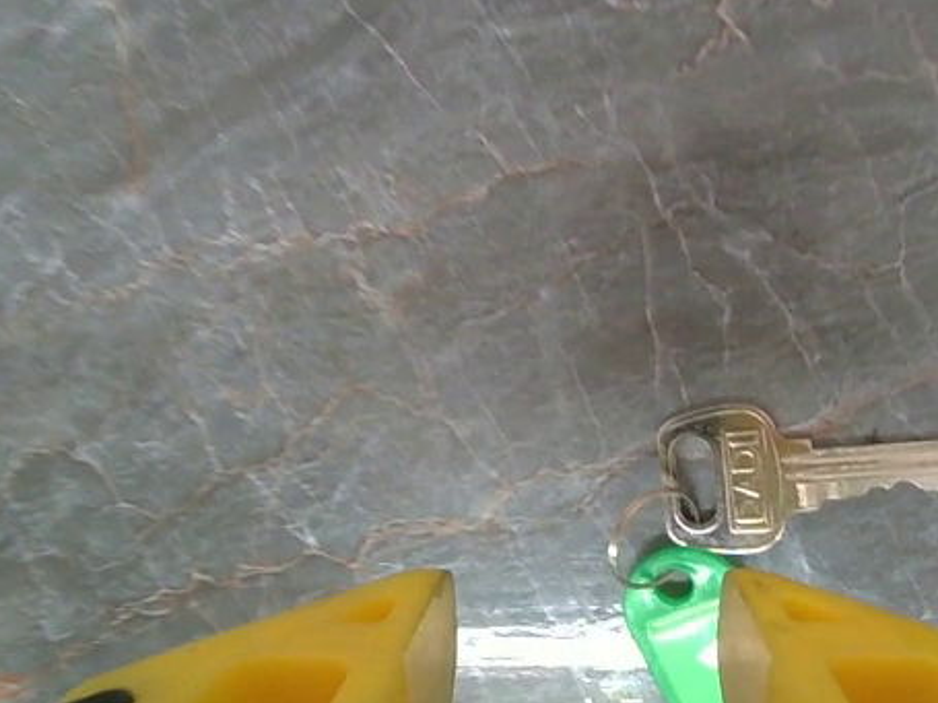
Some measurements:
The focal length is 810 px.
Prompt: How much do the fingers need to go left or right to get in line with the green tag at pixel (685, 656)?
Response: 0.017m to the right.

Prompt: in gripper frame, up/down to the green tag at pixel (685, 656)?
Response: 0.041m down.

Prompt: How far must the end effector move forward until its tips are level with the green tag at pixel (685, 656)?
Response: About 0.027m.

